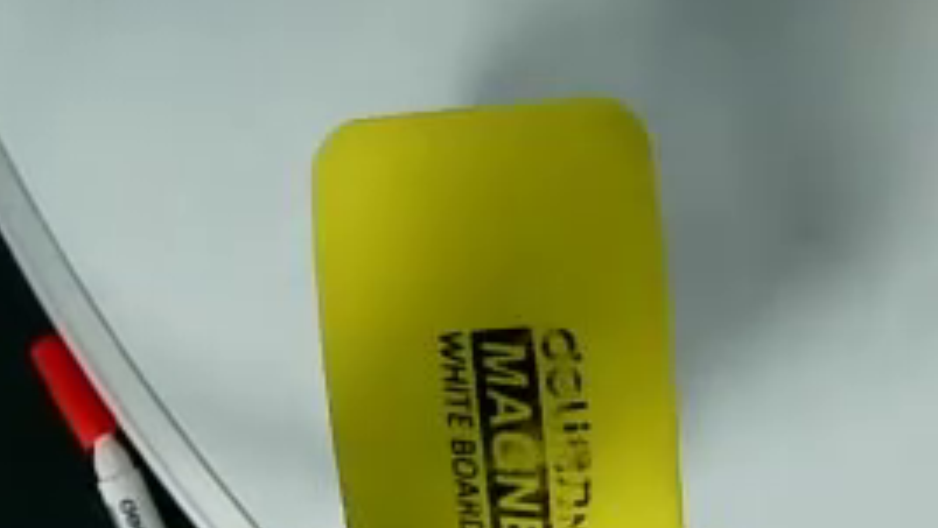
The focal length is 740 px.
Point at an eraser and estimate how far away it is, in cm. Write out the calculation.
Location: (505, 424)
Opposite edges: (338, 473), (676, 443)
Apparent size = sqrt((676 - 338)^2 + (473 - 443)^2) = 339 px
Real size: about 4.7 cm
Depth = focal length * real size / apparent size = 740 * 4.7 / 339 = 10.3 cm
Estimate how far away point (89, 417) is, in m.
0.20
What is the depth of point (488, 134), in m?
0.10
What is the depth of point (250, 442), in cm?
19.4
